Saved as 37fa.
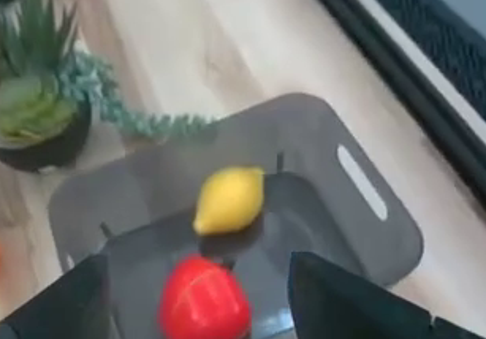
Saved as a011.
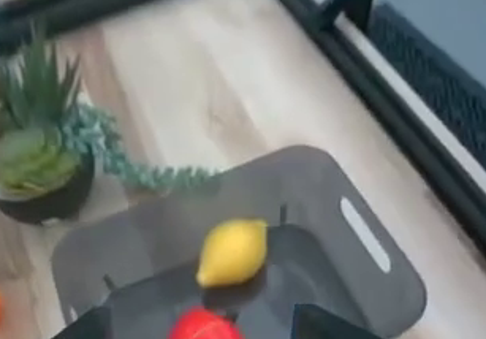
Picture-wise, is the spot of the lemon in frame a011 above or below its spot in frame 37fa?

below

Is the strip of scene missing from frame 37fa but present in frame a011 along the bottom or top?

top

